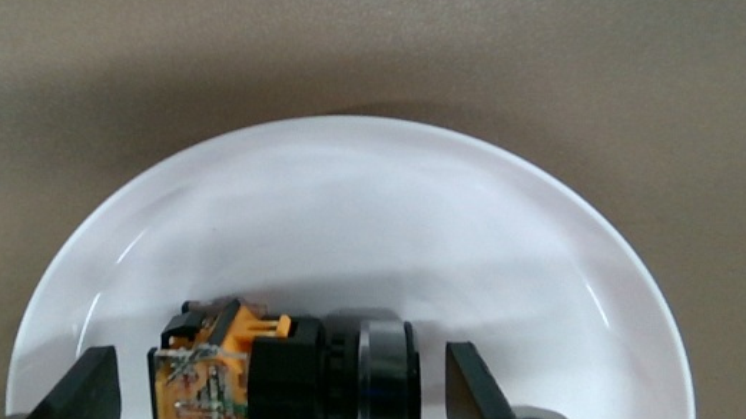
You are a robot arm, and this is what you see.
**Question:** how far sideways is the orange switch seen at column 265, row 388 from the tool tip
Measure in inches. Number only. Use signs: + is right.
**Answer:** -0.1

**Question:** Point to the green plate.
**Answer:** Not in frame

